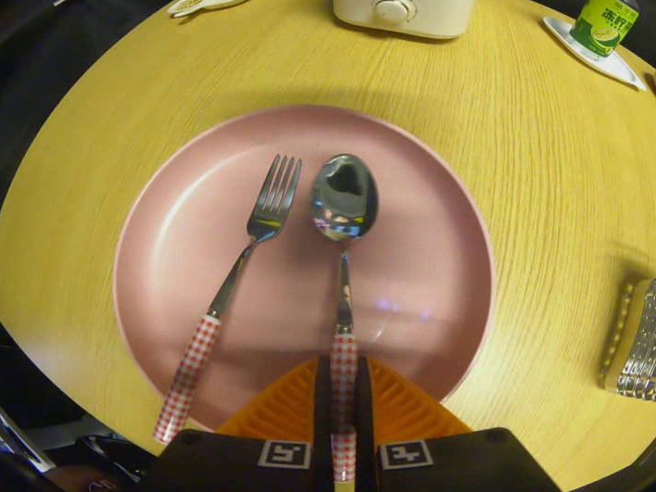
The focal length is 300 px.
Q: Report the depth value at the pink plate at pixel (191, 243). Use millimeters. Leave out the unit.
A: 175
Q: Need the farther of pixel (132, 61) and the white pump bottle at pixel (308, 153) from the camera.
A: No white pump bottle visible
